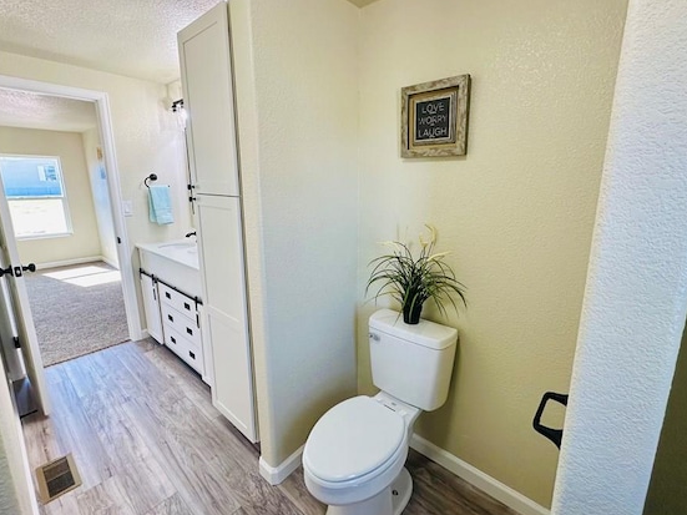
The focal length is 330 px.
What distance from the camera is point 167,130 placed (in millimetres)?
3039

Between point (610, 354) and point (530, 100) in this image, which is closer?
point (610, 354)

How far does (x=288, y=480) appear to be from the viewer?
1664 millimetres

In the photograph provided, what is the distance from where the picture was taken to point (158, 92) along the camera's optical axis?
293cm

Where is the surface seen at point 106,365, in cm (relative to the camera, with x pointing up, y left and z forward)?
(-83, 182, 265)

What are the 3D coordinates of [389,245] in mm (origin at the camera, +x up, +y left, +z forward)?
(69, -246, 1702)

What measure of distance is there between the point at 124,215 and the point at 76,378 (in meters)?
1.28

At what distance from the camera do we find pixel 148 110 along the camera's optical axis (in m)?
2.90

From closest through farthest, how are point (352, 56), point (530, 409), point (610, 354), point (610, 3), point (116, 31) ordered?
point (610, 354)
point (610, 3)
point (530, 409)
point (352, 56)
point (116, 31)

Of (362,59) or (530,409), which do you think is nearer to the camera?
(530,409)

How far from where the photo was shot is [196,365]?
2443 mm

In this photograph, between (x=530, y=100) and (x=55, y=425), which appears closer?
(x=530, y=100)

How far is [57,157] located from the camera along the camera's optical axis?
17.6 ft

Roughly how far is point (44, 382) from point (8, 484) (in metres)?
2.16

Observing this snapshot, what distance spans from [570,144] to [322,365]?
1.48 metres

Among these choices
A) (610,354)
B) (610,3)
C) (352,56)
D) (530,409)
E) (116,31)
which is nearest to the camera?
(610,354)

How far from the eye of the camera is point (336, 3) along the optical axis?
1.47 meters

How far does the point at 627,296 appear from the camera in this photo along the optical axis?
55cm

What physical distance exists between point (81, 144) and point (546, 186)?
689cm

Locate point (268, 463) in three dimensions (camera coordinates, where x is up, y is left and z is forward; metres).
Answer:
(-1.00, 0.36, 1.65)

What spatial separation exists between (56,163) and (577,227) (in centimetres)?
703

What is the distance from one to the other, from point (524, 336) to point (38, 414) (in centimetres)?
286

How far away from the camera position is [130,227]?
112 inches
